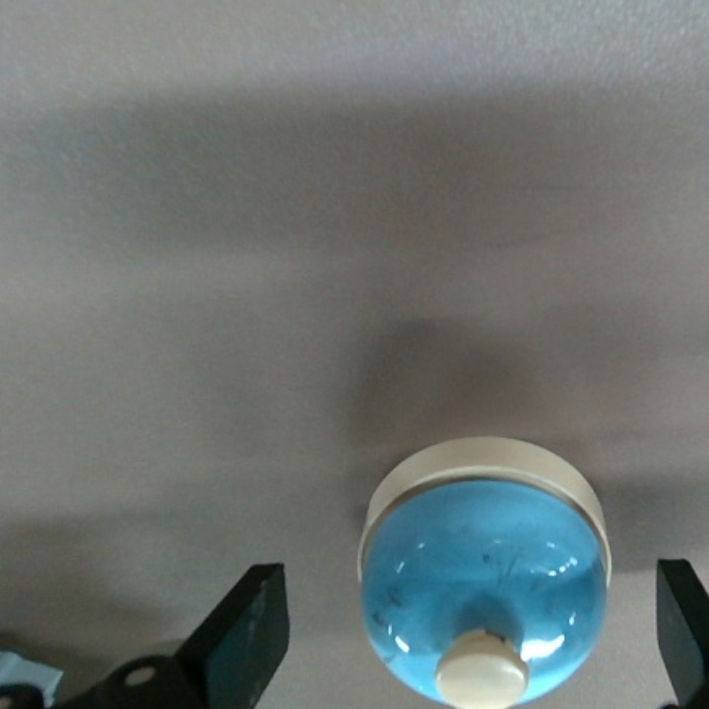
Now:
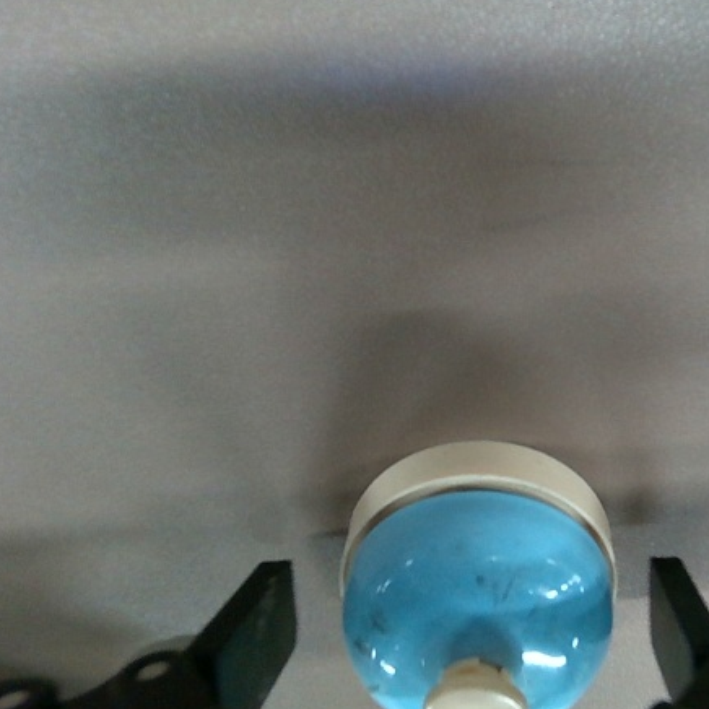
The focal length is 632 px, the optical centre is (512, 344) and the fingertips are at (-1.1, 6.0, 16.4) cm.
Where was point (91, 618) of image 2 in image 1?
[128, 601]
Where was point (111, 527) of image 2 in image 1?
[147, 515]
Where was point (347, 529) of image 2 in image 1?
[365, 515]
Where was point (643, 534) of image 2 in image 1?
[634, 521]
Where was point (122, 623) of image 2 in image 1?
[156, 606]
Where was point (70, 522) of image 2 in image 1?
[111, 511]
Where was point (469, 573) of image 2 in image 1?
[476, 553]
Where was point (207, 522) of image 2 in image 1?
[235, 511]
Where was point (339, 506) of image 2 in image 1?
[358, 495]
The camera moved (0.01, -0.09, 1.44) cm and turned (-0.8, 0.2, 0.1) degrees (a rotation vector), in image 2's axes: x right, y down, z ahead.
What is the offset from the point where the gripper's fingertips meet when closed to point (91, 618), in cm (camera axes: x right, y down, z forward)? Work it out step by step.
In image 1: (128, 601)
Lens distortion: small
Without the rotation = (128, 601) rotated by (0.8, -0.2, -0.1) degrees = (128, 592)
Parallax in x = 128 - 91 = 37 px
Pixels from centre = 128 - 512 = -384 px
Depth = (focal length * move right - pixels from centre * move ahead) / parallax = (632 * 0.01 - (-384) * 1.44) / 37 = (6.32 - (-552.96)) / 37 = 559.28 / 37 = 15.1 cm
Right of the camera: about -10.2 cm
Down from the camera: about 6.7 cm
Offset = (right, down, depth) - fingertips = (-10.2, 6.7, 15.1) - (-1.1, 6.0, 16.4) = (-9.1, 0.7, -1.3) cm
Would closing now pinch that exact spot? no
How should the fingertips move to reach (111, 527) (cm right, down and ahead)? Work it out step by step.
In image 1: (147, 515)
Lens distortion: small
Without the rotation = (147, 515) rotated by (0.8, -0.2, -0.1) degrees = (146, 507)
Parallax in x = 146 - 111 = 35 px
Pixels from centre = 146 - 512 = -366 px
Depth = (focal length * move right - pixels from centre * move ahead) / parallax = (632 * 0.01 - (-366) * 1.44) / 35 = (6.32 - (-527.04)) / 35 = 533.36 / 35 = 15.2 cm
Right of the camera: about -9.8 cm
Down from the camera: about 4.5 cm
Offset = (right, down, depth) - fingertips = (-9.8, 4.5, 15.2) - (-1.1, 6.0, 16.4) = (-8.7, -1.5, -1.2) cm
Would closing now pinch that exact spot? no
